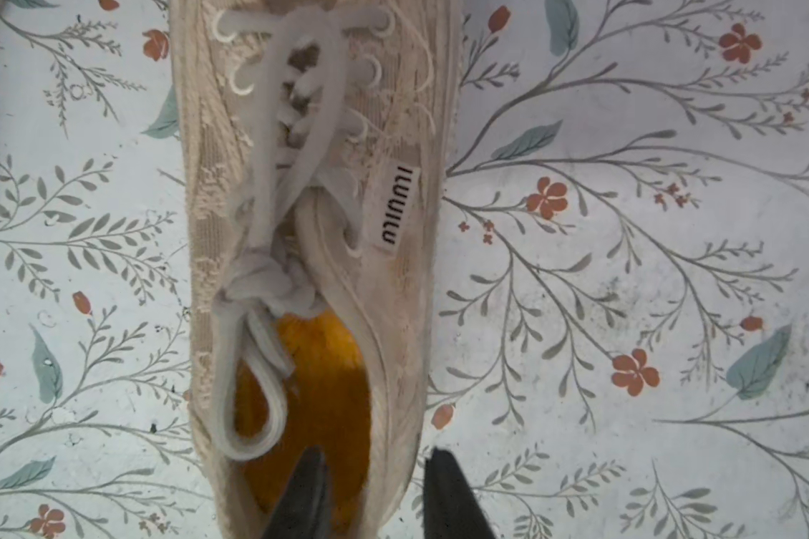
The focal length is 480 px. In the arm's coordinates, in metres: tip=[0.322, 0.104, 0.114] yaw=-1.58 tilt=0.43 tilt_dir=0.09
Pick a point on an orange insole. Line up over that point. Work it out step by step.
Orange insole: pixel (311, 404)
Going straight down, the gripper lands at: (384, 407)
Gap right in the picture ≈ -0.021 m
Gap up in the picture ≈ -0.004 m
Picture right, in the arm's axes = (cos(yaw), sin(yaw)) = (cos(-1.58), sin(-1.58)) = (-0.009, -1.000)
Picture up, in the arm's axes = (-sin(yaw), cos(yaw)) = (1.000, -0.009)
Move = gap right × picture right + gap up × picture up = -0.021 × (-0.009, -1.000) + (-0.004) × (1.000, -0.009) = (-0.004, 0.021) m
Target = tip + move = (0.322, 0.104) + (-0.004, 0.021) = (0.318, 0.125) m
Distance to move = √((-0.004)² + 0.021²) = 0.021 m
Lined up before the move (within 0.02 m)? 0.021 ≥ 0.02, so no
